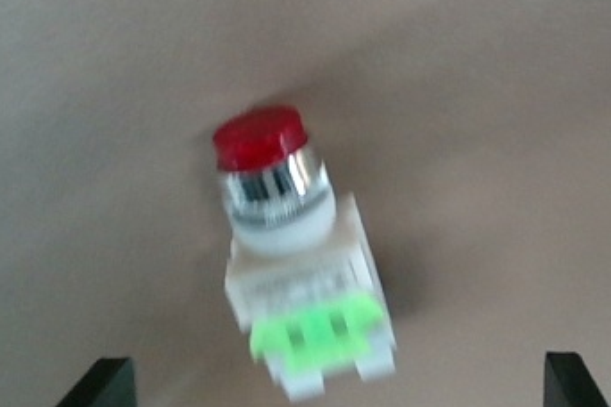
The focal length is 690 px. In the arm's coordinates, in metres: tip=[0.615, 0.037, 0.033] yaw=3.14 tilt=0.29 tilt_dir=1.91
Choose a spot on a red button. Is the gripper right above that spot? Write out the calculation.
Red button: pixel (252, 141)
Where the gripper would land: (341, 319)
Offset right in the image ≈ -0.019 m
Offset up in the image ≈ 0.050 m
Image right, in the arm's axes = (cos(yaw), sin(yaw)) = (cos(3.14), sin(3.14)) = (-1.000, 0.002)
Image up, in the arm's axes = (-sin(yaw), cos(yaw)) = (-0.002, -1.000)
Move = offset right · image right + offset up · image up = -0.019 · (-1.000, 0.002) + 0.050 · (-0.002, -1.000) = (0.019, -0.050) m
Target = tip + move = (0.615, 0.037) + (0.019, -0.050) = (0.634, -0.013) m
Length of the move = √(0.019² + (-0.050)²) = 0.053 m
Lined up (within 0.02 m)? 0.053 ≥ 0.02, so no
